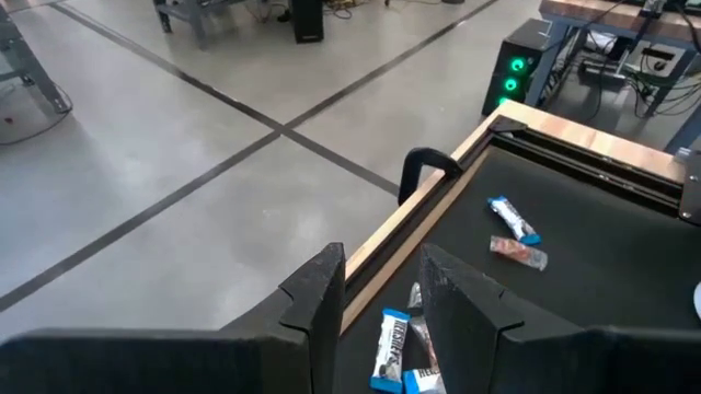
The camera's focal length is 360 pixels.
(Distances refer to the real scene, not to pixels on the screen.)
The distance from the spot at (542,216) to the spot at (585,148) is 8.7 in.
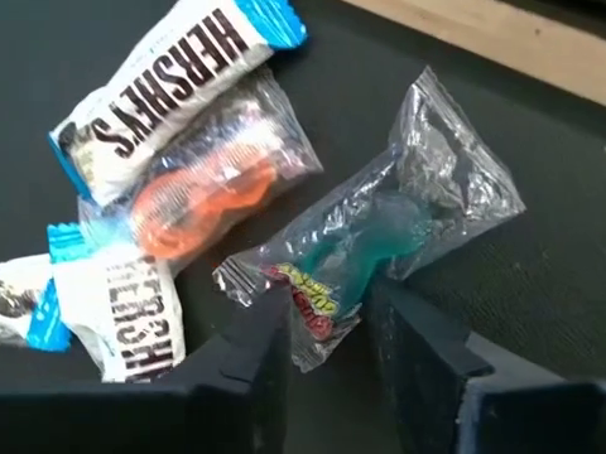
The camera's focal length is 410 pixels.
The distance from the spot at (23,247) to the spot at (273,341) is 4.7 in.
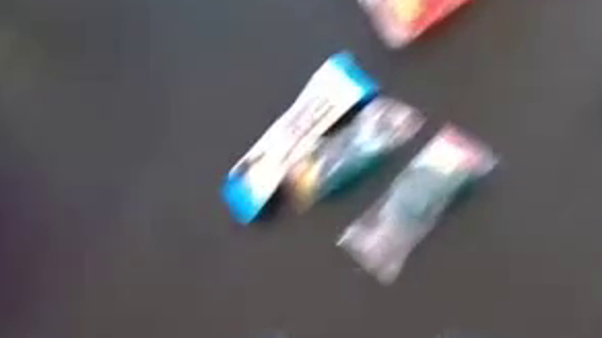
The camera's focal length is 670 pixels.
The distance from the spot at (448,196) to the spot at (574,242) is 2.4 in.
